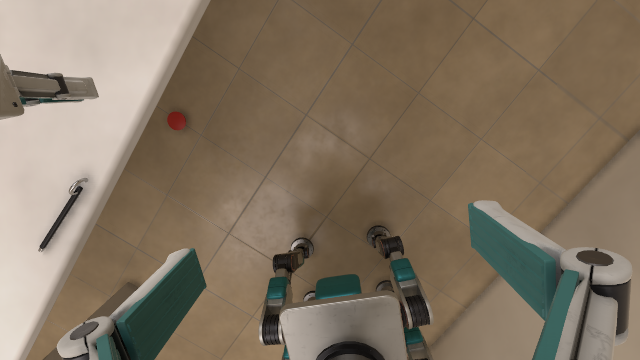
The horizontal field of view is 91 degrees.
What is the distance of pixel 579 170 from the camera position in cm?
121.5

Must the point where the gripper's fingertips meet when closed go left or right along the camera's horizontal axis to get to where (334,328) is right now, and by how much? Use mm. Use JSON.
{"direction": "right", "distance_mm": 31}

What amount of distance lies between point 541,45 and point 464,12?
0.977 ft

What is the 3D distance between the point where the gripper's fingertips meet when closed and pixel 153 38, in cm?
43.8

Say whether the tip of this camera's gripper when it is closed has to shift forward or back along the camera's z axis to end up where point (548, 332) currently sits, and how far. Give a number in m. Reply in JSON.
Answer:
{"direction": "back", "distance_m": 0.092}

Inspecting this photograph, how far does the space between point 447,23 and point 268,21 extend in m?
0.63

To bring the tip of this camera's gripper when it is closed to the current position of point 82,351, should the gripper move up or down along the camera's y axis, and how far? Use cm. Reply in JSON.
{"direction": "down", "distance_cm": 2.3}

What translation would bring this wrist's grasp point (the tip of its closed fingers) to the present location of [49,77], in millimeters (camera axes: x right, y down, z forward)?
(-289, -143, 163)

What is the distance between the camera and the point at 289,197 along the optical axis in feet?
4.25

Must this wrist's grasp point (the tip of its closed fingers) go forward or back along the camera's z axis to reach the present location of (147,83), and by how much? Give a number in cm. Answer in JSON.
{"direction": "forward", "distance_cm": 29.5}

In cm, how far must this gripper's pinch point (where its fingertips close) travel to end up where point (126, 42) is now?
46.1

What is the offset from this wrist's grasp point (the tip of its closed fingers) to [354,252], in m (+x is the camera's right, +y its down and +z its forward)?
(0.142, 0.274, 1.178)

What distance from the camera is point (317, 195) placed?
4.221ft

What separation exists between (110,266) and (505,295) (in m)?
1.69

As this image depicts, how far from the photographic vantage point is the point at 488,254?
0.14m

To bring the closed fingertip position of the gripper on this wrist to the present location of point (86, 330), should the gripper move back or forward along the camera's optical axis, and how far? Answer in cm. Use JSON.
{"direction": "back", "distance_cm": 5.6}

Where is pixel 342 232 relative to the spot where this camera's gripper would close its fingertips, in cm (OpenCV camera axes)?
(8.9, 18.5, 115.6)

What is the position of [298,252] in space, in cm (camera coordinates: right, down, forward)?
(-7.8, 26.4, 114.8)

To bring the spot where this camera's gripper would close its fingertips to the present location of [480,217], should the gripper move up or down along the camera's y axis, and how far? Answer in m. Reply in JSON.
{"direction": "up", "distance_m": 0.018}

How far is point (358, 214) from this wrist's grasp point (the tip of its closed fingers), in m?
1.15
